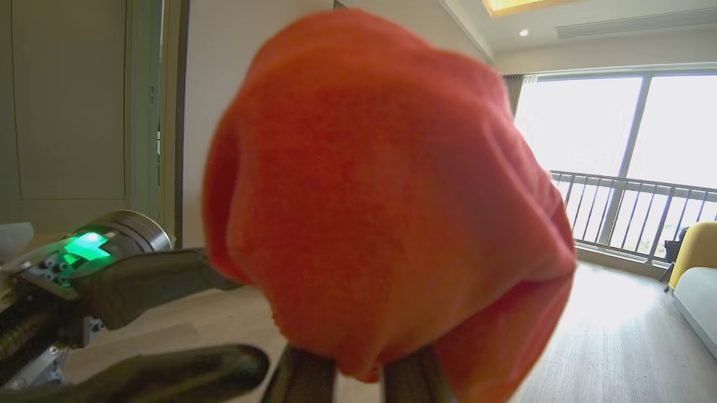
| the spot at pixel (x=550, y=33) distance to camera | 249 centimeters |
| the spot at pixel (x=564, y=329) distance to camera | 127 centimeters |
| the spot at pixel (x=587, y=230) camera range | 266 centimeters |
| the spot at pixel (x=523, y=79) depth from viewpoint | 285 centimeters |
